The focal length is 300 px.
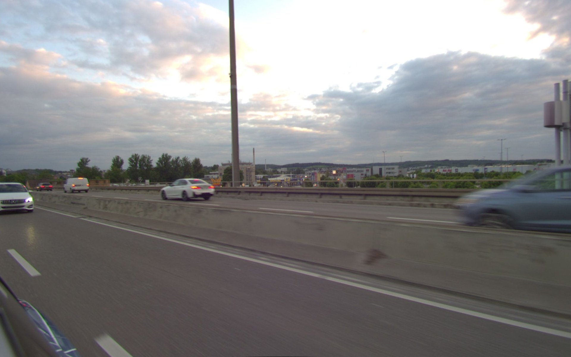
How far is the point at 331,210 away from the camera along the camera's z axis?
12425 millimetres

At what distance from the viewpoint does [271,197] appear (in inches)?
766

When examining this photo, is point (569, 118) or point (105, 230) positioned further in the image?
point (569, 118)

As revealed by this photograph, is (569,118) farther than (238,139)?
Yes

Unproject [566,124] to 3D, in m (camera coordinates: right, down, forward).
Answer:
(45.12, -8.14, 46.89)

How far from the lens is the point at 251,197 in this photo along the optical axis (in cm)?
2010

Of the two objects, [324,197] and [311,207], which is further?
[324,197]

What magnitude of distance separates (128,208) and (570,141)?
2464 inches

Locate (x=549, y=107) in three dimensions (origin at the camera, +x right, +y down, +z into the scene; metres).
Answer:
(43.27, -11.02, 47.85)

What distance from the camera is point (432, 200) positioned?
1330cm

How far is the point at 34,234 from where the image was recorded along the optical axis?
8.74 metres

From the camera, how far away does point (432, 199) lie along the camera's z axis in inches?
524

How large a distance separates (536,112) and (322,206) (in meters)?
56.7

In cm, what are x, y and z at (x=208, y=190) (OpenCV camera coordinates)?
(-435, 74, 1787)

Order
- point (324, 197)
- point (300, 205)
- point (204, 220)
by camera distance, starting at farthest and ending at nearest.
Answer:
point (324, 197), point (300, 205), point (204, 220)

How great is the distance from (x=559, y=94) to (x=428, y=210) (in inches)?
2199

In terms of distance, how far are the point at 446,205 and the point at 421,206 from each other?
0.96 m

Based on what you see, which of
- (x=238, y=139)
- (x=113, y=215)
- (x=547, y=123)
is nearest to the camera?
(x=113, y=215)

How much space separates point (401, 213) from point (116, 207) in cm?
1173

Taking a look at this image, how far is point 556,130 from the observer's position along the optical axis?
48773mm

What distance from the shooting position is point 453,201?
12728mm

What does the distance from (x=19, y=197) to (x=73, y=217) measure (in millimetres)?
6239

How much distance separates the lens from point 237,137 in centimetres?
3019
